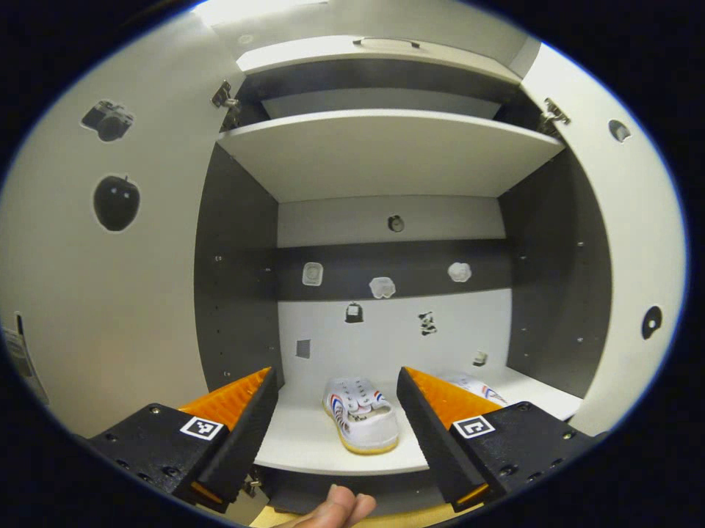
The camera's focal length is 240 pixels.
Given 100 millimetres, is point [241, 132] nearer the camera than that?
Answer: no
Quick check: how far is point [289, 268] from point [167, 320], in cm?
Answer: 32.9 centimetres
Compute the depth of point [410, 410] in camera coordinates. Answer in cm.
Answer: 10.6 centimetres
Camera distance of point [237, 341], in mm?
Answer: 264 millimetres
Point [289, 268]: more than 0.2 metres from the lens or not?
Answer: yes
